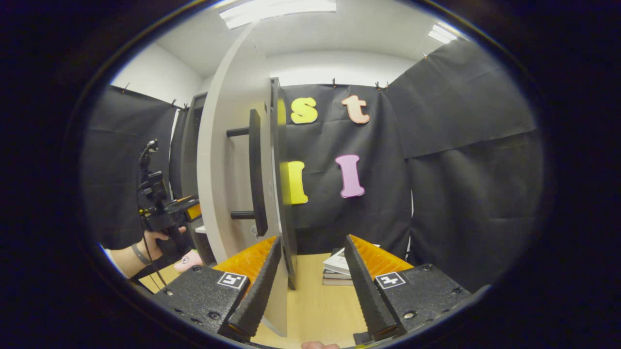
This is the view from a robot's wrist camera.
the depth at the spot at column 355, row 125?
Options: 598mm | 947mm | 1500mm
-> 947mm
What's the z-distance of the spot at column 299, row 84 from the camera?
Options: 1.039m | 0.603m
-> 1.039m
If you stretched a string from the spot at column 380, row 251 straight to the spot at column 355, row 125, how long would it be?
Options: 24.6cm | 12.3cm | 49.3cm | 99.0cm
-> 99.0cm
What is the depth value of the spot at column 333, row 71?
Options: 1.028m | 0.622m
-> 1.028m
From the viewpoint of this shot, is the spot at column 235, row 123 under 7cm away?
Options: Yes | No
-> No
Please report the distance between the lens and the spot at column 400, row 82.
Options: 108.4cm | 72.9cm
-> 72.9cm
